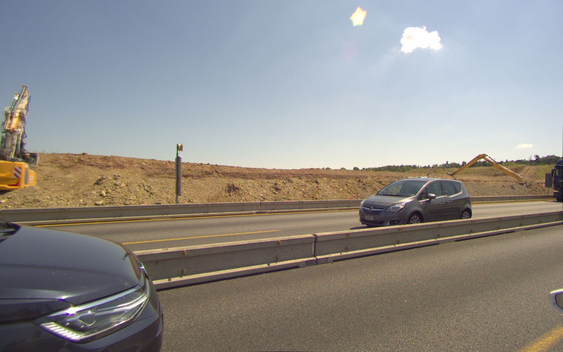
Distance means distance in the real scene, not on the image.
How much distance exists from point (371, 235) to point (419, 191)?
532 cm

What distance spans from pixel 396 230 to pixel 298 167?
43293mm

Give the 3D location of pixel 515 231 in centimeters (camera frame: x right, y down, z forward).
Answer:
(688, 152, 854)

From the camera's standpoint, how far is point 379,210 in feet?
29.3

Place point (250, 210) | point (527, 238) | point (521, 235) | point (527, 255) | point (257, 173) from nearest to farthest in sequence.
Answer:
point (527, 255) < point (527, 238) < point (521, 235) < point (250, 210) < point (257, 173)

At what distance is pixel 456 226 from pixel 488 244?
90 cm

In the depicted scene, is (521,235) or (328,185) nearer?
(521,235)

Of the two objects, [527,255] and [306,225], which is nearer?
[527,255]

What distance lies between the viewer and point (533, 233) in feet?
27.0

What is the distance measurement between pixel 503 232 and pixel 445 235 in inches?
103

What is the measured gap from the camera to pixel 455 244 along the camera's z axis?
6.65 meters

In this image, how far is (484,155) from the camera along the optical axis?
66.6 m

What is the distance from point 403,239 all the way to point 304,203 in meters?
7.55

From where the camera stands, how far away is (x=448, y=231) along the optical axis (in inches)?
292

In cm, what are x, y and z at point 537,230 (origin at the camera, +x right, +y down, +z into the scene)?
(770, 152, 874)

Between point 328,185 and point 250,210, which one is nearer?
point 250,210

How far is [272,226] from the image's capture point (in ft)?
28.9

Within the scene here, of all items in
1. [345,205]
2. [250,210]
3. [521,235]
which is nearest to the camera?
[521,235]

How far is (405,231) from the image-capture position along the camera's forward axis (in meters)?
6.49

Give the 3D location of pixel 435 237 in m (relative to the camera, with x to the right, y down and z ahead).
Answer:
(3.63, 1.37, 6.91)

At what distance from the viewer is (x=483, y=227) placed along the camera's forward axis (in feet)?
27.1

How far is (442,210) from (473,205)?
1672mm

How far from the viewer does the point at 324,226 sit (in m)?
9.03
